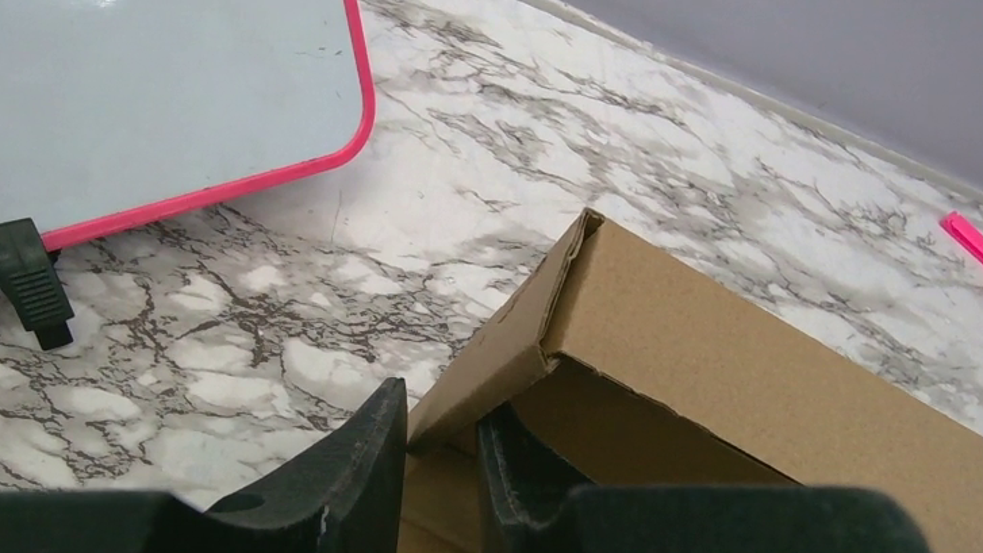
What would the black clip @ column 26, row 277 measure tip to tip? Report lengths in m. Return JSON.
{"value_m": 0.041}

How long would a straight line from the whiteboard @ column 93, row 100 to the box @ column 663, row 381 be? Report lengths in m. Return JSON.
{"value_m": 0.184}

